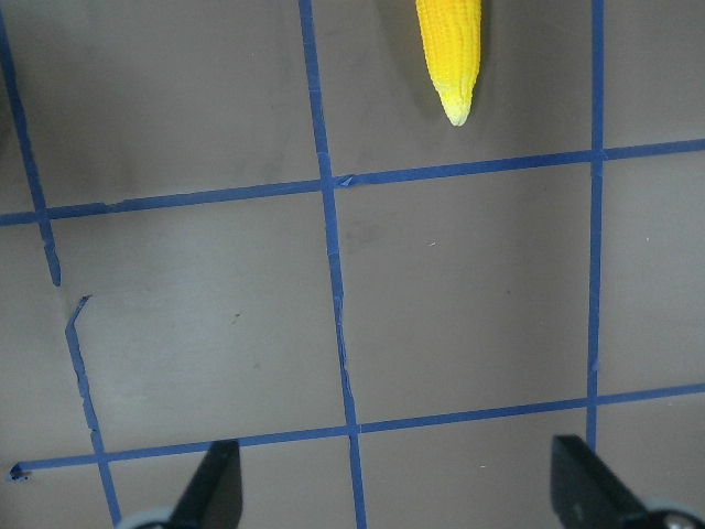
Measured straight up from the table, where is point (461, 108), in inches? 1.2 inches
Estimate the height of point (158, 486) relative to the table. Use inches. 0.0 inches
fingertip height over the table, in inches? 11.9 inches
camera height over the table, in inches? 17.5 inches
